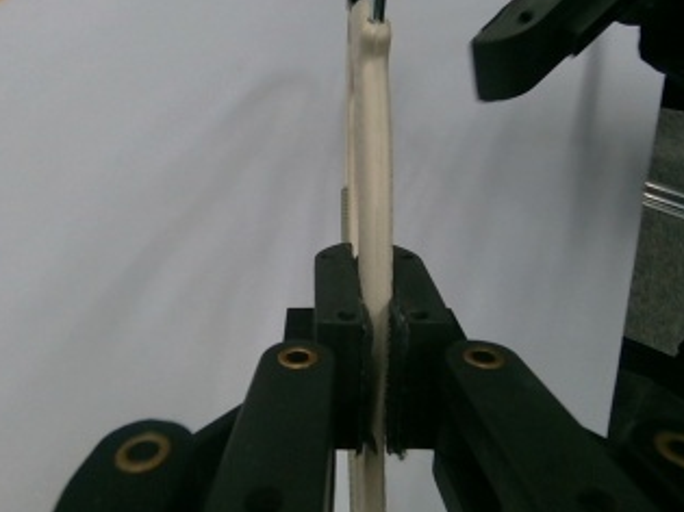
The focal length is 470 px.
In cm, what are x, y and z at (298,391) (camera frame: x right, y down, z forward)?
(-0.6, 1.9, 6.5)

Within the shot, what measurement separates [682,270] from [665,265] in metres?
0.036

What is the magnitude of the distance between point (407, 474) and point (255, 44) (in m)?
0.311

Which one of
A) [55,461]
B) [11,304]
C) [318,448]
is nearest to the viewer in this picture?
[318,448]

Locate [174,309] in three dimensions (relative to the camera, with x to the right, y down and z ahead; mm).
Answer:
(-81, 26, 224)

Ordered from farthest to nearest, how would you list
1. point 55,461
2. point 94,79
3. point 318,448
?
point 94,79 > point 55,461 > point 318,448

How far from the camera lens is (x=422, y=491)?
0.187 m

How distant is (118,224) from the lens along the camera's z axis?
0.250m

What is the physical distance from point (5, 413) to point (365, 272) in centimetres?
18.9

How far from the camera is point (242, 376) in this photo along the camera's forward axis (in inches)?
8.17

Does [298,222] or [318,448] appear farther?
[298,222]

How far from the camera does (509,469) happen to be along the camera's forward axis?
0.054 meters

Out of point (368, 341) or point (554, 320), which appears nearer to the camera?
point (368, 341)

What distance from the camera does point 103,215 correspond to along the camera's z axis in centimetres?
25.2

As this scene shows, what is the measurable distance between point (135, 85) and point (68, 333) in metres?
0.187

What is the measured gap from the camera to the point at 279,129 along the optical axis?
30.2cm

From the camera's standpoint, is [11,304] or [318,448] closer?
[318,448]

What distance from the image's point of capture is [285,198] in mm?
268

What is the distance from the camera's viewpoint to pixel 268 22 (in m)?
0.372

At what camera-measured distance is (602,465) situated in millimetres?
53

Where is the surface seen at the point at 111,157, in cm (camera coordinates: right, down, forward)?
(-14.0, -6.0, 27.8)

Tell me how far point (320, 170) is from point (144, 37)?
0.193 metres
